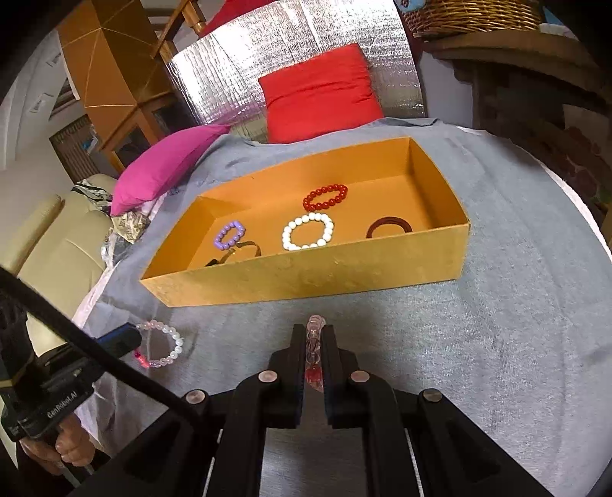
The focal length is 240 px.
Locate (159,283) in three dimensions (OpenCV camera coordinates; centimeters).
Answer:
(-18.4, 1.7, 24.6)

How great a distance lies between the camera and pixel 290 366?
0.09 metres

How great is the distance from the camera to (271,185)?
35.3 centimetres

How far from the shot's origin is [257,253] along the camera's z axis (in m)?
0.28

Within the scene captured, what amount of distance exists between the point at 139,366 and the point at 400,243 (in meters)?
0.35

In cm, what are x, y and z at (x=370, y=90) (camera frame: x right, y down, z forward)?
(20.4, -59.8, 59.8)

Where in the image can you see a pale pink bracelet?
[314,352]

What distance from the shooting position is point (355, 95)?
23.49 inches

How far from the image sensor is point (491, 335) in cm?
13.7

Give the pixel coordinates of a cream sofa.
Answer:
(57, 249)

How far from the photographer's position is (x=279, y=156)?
1.768 ft

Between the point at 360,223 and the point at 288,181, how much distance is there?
14.5 centimetres

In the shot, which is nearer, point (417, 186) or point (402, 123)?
point (417, 186)

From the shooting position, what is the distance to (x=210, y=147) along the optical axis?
61.1 cm

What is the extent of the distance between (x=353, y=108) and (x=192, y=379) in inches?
31.04

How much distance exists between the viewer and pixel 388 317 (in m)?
0.18

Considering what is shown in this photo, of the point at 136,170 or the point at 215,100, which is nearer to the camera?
the point at 136,170

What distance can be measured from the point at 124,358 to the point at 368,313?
35.9 centimetres

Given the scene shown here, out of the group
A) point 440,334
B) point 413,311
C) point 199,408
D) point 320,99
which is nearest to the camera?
point 199,408
